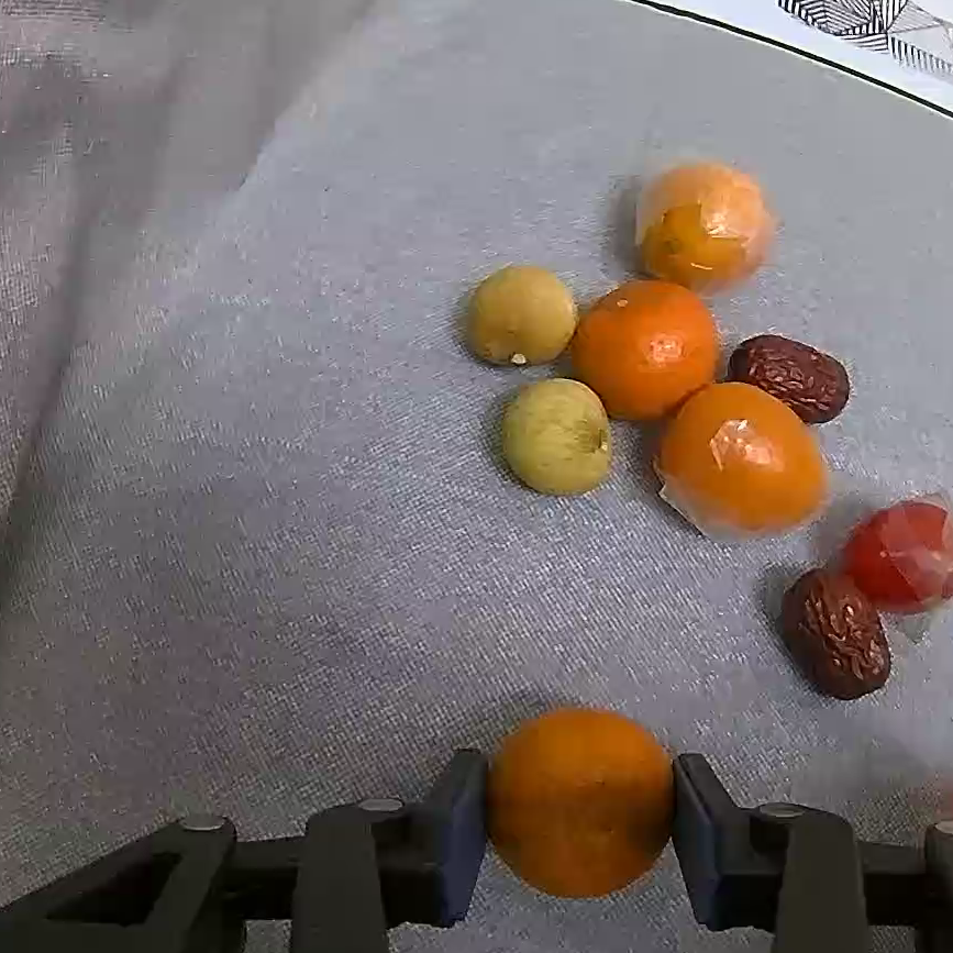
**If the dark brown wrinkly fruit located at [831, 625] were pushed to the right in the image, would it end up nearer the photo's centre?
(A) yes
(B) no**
B

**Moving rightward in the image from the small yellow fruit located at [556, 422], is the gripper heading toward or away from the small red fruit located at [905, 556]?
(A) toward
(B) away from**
A

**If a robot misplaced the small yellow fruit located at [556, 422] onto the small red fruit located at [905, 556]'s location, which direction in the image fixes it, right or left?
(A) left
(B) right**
A

